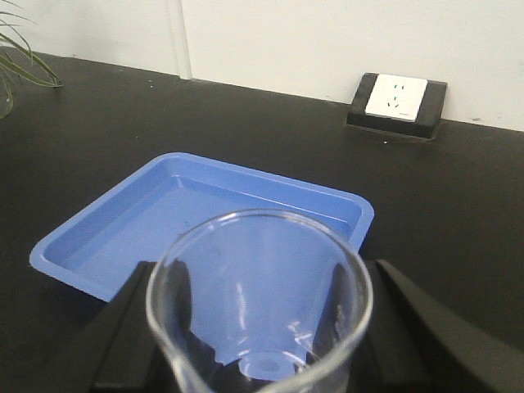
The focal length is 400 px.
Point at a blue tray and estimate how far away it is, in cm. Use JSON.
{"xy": [178, 190], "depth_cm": 57.9}
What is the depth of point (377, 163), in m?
0.627
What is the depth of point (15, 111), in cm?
84.8
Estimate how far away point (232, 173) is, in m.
0.565
